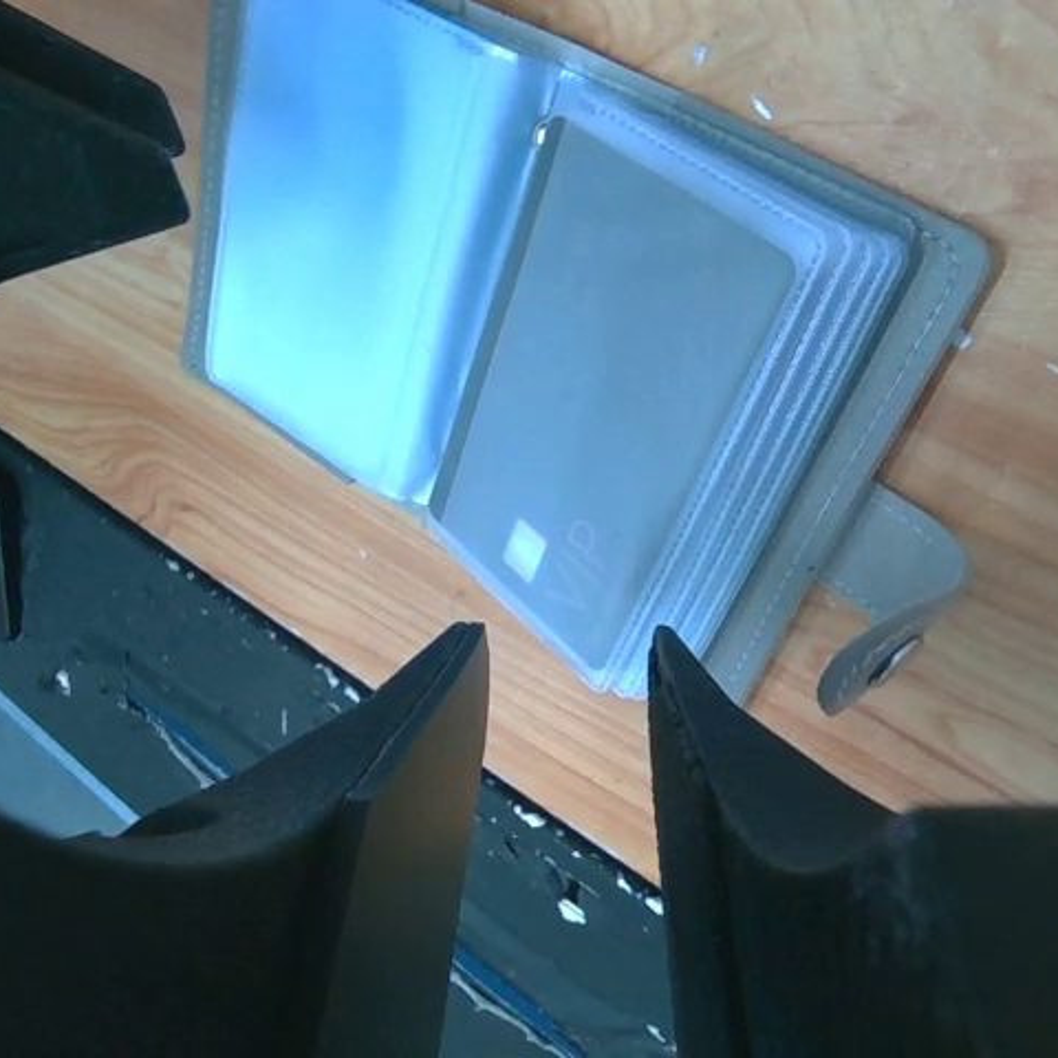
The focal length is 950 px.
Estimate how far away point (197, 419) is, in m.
0.263
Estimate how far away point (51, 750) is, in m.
0.378
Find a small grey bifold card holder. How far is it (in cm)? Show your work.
Pixel: (576, 314)
Edge pixels: (468, 565), (680, 94)
Size in pixels = √((680 − 468)² + (565 − 94)²) = 517 px
Physical size ≈ 9.8 cm
Distance from the camera = focal length × physical size / size in pixels = 950 × 9.8 / 517 = 18.0 cm
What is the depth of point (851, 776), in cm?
17.8
